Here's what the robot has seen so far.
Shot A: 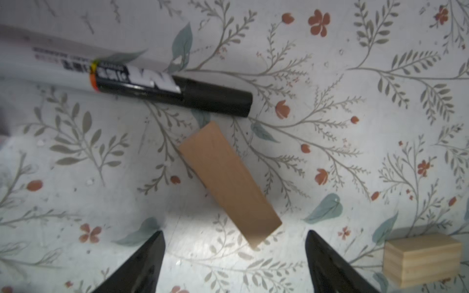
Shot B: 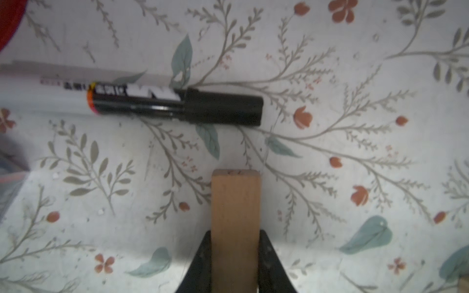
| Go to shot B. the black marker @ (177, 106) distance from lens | 7.8 cm |
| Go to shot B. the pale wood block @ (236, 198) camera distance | 8.1 cm |
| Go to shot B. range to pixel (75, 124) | 9.1 cm |
